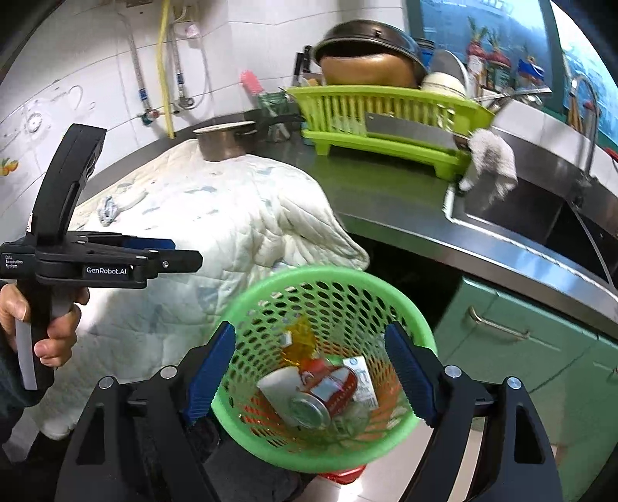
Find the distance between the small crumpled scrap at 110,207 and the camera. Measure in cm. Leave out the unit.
41.1
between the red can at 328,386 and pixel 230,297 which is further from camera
pixel 230,297
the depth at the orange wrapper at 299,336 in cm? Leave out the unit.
36.0
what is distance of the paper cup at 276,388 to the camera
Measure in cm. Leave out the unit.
32.3
